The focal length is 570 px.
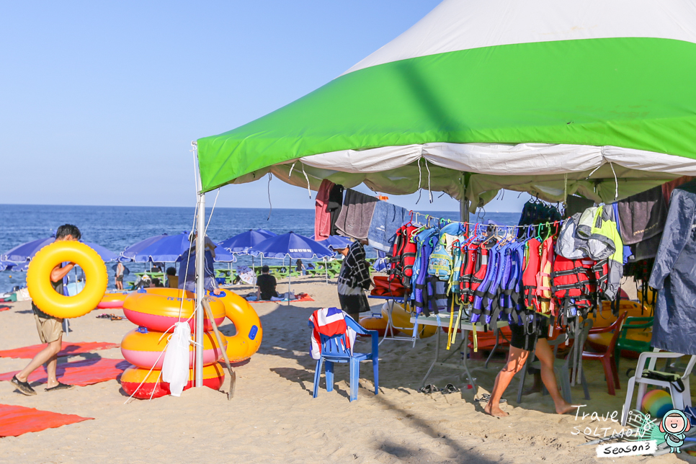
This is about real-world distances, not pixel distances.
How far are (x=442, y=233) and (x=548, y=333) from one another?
3.99 feet

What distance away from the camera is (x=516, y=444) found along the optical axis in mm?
4391

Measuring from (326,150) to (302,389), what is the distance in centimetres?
278

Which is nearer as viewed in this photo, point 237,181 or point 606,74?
point 606,74

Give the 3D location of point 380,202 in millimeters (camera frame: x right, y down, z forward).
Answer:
(326, -290, 5707)

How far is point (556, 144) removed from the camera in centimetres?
427

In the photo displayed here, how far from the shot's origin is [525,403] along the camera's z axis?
5355 mm

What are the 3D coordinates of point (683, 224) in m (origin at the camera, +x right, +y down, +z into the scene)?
(2.33, -0.05, 4.00)

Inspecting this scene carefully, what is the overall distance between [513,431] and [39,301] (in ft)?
16.1

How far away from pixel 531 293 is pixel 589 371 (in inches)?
103

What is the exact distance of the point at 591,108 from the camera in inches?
174

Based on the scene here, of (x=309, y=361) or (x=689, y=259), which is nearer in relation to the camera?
(x=689, y=259)

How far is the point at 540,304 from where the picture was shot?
4449 mm

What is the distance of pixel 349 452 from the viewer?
4.42 meters

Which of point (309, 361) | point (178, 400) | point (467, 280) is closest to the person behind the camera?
point (467, 280)

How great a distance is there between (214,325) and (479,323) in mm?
2670

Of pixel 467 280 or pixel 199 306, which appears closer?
pixel 467 280

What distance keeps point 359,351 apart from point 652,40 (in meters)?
5.18

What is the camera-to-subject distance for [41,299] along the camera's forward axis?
241 inches

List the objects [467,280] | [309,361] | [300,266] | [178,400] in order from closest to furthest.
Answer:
[467,280], [178,400], [309,361], [300,266]

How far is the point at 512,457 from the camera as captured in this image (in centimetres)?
411

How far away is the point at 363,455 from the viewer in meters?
4.32

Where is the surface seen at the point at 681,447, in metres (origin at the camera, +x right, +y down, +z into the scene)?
(2.29, 1.47, 3.93)
